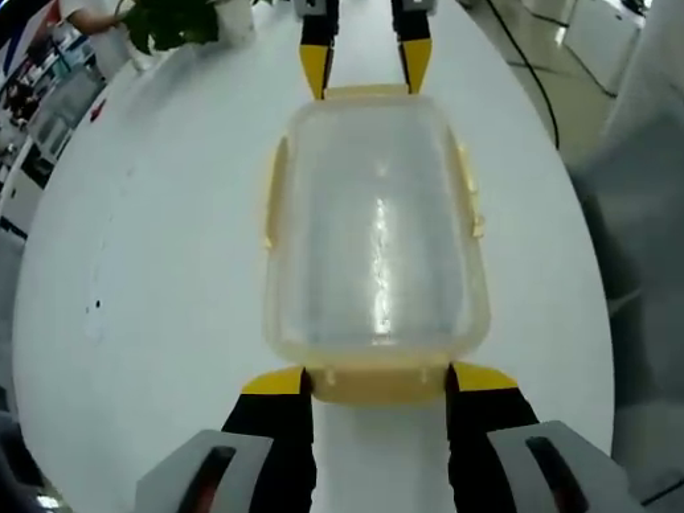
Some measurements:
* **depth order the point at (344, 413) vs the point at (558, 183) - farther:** the point at (558, 183)
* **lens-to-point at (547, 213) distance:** 22.2 cm
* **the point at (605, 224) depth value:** 20.9 cm
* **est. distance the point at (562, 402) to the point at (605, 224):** 20.2 cm
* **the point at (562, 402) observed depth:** 16.1 cm
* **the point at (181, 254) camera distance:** 27.0 cm
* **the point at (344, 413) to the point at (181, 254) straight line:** 22.4 cm
